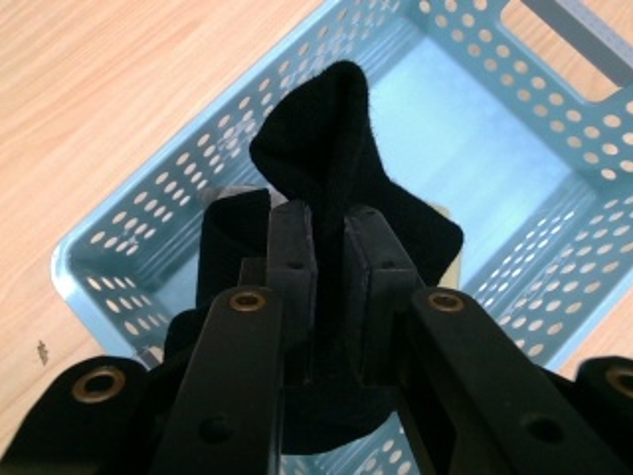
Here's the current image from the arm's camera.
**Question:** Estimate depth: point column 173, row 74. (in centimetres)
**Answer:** approximately 30.3 cm

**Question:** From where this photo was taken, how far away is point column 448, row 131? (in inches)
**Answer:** approximately 12.2 in

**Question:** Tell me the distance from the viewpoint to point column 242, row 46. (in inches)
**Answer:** approximately 12.2 in

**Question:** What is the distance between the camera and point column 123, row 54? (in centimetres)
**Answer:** approximately 30.3 cm

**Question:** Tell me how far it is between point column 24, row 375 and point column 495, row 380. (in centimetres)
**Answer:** approximately 31.0 cm

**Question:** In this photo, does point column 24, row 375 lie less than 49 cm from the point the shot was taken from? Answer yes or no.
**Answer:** yes

